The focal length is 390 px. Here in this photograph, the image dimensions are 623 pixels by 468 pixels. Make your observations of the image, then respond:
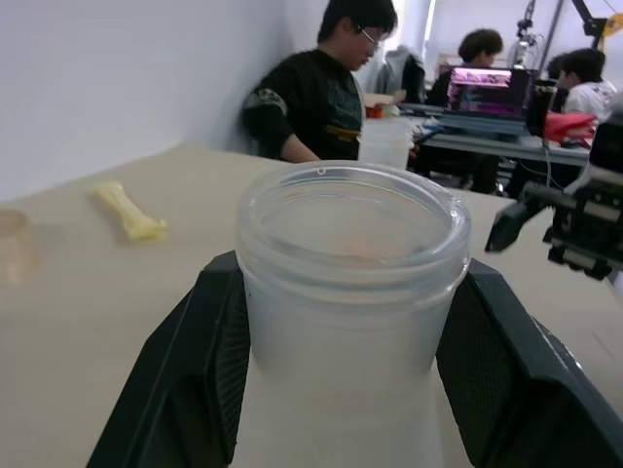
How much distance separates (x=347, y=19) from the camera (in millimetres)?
1139

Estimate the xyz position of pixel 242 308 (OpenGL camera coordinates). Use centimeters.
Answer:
(-1.4, -1.4, -7.6)

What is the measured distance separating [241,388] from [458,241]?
50 millimetres

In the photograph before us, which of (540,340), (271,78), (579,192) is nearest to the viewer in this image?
(540,340)

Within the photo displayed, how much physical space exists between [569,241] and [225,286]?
11.56 inches

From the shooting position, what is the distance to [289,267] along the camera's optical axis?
0.215 feet

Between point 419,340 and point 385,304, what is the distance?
0.014 metres

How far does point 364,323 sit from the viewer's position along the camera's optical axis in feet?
0.218

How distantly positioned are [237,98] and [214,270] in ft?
3.236

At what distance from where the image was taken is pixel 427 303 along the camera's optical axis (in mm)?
69

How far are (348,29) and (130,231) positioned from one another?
98.0 centimetres

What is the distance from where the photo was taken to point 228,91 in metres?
0.938

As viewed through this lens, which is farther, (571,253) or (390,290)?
(571,253)

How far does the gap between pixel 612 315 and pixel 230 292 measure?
0.459m

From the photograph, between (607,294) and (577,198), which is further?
(607,294)

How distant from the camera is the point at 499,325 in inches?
2.48

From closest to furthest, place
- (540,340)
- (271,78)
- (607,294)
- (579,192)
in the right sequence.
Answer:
(540,340) → (579,192) → (607,294) → (271,78)

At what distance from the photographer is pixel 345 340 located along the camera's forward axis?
0.226ft

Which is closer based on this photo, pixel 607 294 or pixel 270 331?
pixel 270 331

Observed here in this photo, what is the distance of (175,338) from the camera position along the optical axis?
6.2cm

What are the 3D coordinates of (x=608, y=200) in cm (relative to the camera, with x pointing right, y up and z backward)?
(20.0, 2.4, -25.3)

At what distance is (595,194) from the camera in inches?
10.16

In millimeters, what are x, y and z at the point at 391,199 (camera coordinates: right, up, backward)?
(19, 8, -89)
